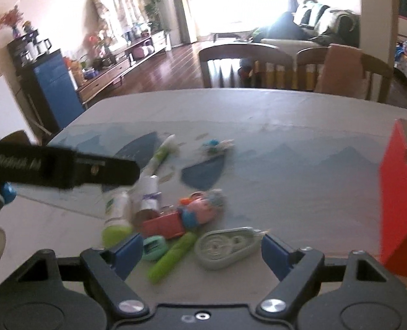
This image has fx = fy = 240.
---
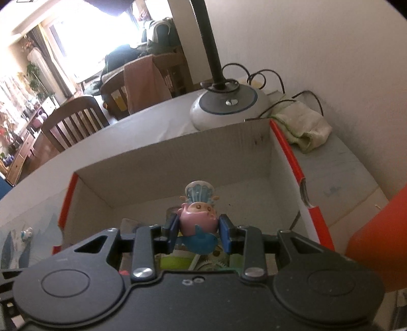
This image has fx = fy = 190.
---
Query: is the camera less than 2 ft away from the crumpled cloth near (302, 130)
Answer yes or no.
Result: yes
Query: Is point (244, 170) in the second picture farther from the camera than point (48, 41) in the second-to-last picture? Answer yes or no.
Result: no
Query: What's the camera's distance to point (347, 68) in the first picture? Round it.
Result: around 3 ft
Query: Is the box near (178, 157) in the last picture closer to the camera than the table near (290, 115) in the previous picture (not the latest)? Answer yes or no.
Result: yes
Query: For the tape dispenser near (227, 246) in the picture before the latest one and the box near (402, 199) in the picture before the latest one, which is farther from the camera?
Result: the tape dispenser
